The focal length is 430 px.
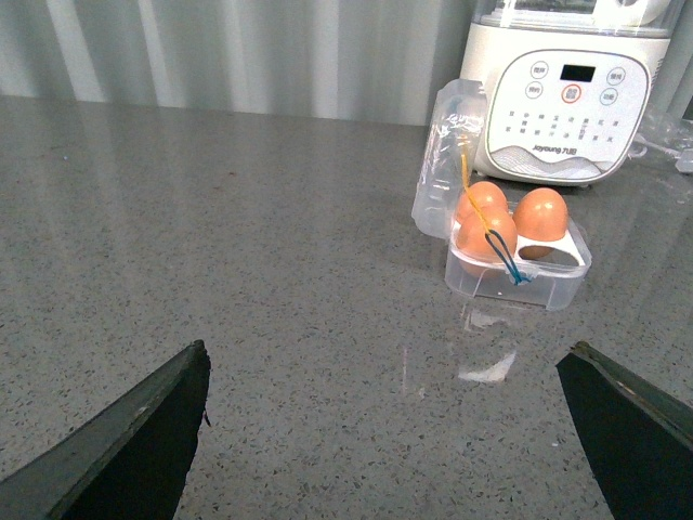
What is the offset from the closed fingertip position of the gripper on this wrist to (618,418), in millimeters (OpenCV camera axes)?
(44, 8, -19)

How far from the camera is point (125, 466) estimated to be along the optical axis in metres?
0.068

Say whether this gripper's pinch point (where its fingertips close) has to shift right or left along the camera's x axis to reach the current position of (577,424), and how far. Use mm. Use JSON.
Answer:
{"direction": "right", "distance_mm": 42}

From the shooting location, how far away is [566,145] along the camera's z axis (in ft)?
1.524

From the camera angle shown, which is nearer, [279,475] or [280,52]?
[279,475]

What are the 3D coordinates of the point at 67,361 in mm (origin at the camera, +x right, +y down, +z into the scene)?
(-164, 56, 252)

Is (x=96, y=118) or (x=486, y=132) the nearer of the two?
(x=486, y=132)

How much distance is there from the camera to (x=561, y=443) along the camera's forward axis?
0.723 feet

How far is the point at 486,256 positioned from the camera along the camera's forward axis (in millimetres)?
306

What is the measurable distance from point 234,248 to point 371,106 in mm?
470

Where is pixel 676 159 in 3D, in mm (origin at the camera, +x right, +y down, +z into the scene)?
(476, -154, 617)

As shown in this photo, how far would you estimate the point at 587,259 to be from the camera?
1.015 ft

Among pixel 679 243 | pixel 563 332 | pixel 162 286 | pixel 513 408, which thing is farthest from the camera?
pixel 679 243

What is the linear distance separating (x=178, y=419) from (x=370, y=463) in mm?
146

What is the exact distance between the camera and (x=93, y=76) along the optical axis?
74.6cm

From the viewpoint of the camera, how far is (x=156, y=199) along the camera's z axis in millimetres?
441

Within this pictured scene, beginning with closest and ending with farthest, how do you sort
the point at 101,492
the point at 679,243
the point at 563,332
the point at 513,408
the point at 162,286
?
1. the point at 101,492
2. the point at 513,408
3. the point at 563,332
4. the point at 162,286
5. the point at 679,243

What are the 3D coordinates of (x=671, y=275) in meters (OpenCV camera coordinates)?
(0.280, 0.008, 0.367)

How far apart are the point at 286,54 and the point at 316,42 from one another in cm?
5.4

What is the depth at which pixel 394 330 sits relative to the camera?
0.287 metres

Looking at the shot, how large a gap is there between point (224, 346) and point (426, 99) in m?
0.597

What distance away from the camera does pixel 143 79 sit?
0.743 meters

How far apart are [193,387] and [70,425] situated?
175 mm

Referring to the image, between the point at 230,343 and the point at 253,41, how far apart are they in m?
0.601

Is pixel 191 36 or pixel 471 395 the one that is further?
pixel 191 36

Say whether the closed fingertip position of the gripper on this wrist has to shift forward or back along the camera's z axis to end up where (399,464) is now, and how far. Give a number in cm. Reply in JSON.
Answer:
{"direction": "forward", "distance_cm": 10.5}

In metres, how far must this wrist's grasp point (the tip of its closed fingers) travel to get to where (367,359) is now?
0.167
